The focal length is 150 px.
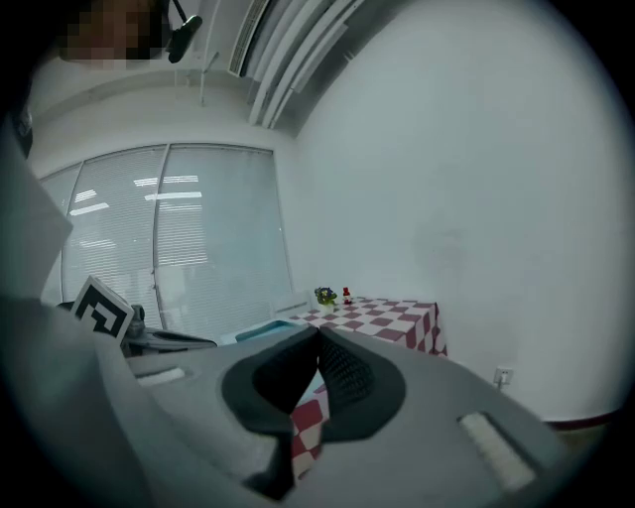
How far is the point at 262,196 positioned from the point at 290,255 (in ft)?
1.93

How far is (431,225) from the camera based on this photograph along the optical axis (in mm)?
561

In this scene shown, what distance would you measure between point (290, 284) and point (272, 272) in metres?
0.19

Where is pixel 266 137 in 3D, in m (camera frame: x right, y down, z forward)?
(-0.563, -1.258, 1.338)

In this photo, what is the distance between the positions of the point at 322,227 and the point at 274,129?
1349 millimetres

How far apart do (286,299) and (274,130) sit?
5.953 ft

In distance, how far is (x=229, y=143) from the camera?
1.11 m

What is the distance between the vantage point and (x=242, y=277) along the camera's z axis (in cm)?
108.1

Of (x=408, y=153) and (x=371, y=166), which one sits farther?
(x=371, y=166)

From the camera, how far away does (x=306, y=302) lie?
126.2cm

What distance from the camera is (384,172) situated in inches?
28.15

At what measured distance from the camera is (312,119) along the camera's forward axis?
1.22m

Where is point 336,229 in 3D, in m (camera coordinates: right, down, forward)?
(0.134, -0.170, 1.064)

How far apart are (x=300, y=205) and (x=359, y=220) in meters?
0.73

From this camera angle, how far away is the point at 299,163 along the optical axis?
145.5 centimetres

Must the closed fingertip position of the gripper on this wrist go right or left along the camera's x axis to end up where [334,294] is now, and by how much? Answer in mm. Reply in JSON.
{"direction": "right", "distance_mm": 91}

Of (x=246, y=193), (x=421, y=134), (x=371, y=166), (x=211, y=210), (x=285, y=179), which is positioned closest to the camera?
(x=421, y=134)

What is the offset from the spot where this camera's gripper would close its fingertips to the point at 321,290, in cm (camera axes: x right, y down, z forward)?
(2.6, 13.6, 64.3)

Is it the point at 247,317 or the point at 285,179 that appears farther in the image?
the point at 285,179

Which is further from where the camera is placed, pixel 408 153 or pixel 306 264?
pixel 306 264

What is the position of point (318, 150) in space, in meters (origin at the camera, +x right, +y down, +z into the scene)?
(0.006, -0.906, 1.165)

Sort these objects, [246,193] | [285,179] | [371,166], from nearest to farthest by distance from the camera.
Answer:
1. [371,166]
2. [246,193]
3. [285,179]

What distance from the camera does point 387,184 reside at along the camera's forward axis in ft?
2.34

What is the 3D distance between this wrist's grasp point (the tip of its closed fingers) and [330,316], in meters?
0.67

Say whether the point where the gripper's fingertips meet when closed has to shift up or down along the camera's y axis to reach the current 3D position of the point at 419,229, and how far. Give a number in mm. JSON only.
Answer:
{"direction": "up", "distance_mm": 162}

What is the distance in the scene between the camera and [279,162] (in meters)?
1.38

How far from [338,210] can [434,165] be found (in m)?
0.65
